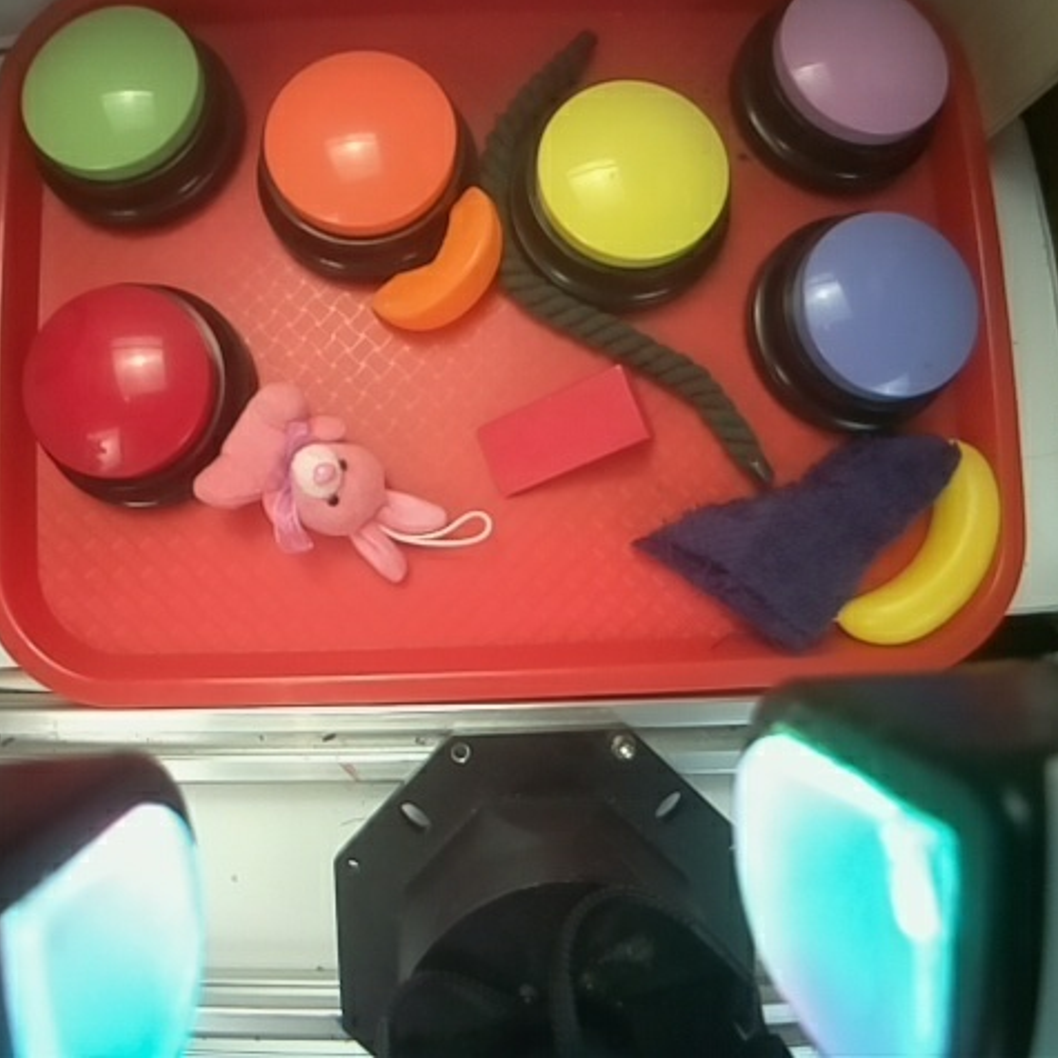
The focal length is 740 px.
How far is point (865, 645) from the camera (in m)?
0.286
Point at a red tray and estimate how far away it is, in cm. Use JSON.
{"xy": [127, 607], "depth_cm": 28.6}
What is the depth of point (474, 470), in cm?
28.9
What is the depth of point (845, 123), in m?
0.270
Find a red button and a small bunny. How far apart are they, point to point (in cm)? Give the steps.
Red button: pixel (118, 381), depth: about 25.2 cm
Small bunny: pixel (285, 458), depth: about 26.0 cm
Difference in the image plane: about 6.3 cm
Depth difference = 26.0 - 25.2 = 0.8 cm
Straight-line distance = sqrt(difference in the image plane^2 + depth difference^2) = sqrt(6.3^2 + 0.8^2) = 6.4 cm
